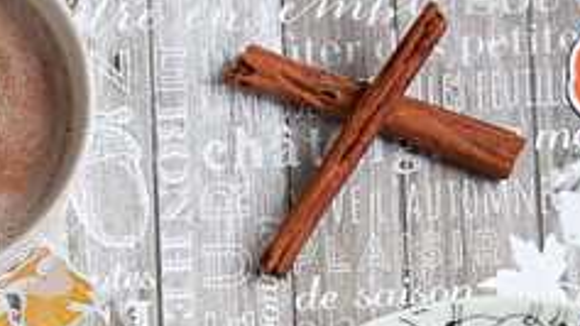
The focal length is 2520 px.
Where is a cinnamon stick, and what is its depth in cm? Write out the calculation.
Pixel: (400, 118)
Endpoints: (233, 62), (515, 158)
Size in pixels = √((515 - 233)² + (158 - 62)²) = 298 px
Real size ≈ 8.9 cm
Distance from the camera = focal length × real size / size in pixels = 2520 × 8.9 / 298 = 75.3 cm
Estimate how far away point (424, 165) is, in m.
0.760
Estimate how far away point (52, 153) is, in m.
0.697
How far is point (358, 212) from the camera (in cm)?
75.9
